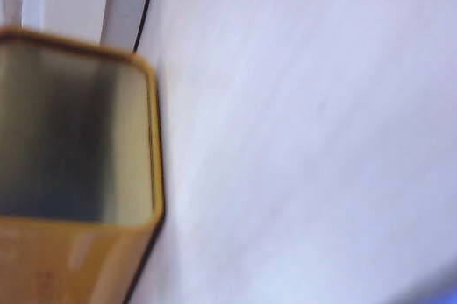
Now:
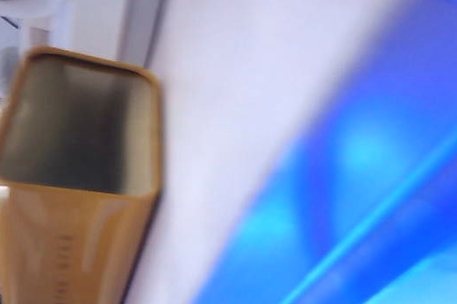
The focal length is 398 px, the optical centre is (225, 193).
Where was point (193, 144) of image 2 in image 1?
[212, 170]
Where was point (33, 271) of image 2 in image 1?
out of view
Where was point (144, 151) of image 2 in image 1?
[139, 163]
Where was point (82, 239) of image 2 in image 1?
[62, 274]
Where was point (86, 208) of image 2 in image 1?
[67, 242]
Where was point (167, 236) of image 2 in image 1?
[172, 280]
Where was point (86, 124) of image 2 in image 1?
[65, 129]
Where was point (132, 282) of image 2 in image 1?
out of view
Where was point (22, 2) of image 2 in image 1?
out of view
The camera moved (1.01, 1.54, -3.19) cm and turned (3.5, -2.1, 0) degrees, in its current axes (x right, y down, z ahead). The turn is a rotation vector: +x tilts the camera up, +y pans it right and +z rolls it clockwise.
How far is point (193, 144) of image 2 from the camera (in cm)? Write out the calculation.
Same point in image 1: (212, 170)
Lens distortion: small
Corrected for the turn = (212, 170) rotated by (-3.5, 2.1, 0) degrees = (227, 194)
Parallax in y = 194 − 144 = 50 px
Pixels from centre = 194 − 193 = 1 px
Depth = (focal length × move down − pixels from centre × move ahead) / parallax = (398 × 1.54 − 1 × (-3.19)) / 50 = (612.92 − (-3.19)) / 50 = 616.11 / 50 = 12.3 cm
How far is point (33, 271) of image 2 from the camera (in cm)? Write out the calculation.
Same point in image 1: out of view, so can't triangulate
Depth ≈ 17.5 cm
